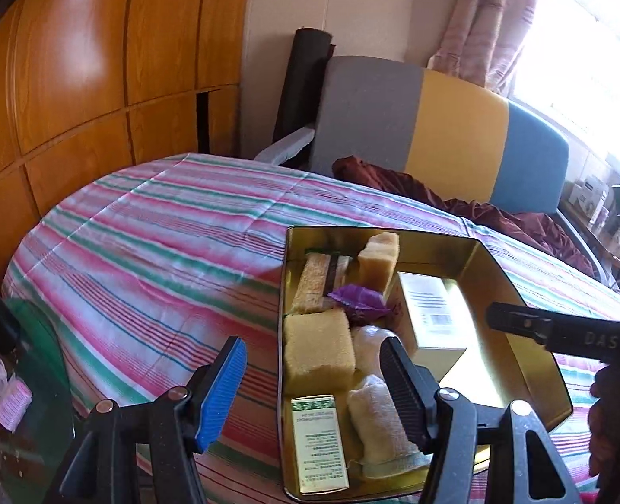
How much farther off is pixel x=221, y=84 than pixel x=443, y=311, in cm? Answer in JSON.
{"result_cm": 81}

How much farther off is pixel x=452, y=104 than pixel x=112, y=161, in cm? Answer in JSON.
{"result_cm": 18}

How much farther off is pixel x=270, y=320 than pixel x=233, y=433, in cm? Answer in JSON.
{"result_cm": 10}

Tell me how far into the scene pixel x=491, y=122 sits, measured from the camera. (in cm) Answer in JSON.
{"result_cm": 77}

What is the distance between pixel x=112, y=161 and pixel x=443, y=311, measured point to point, in cm? Answer in JSON.
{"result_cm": 91}

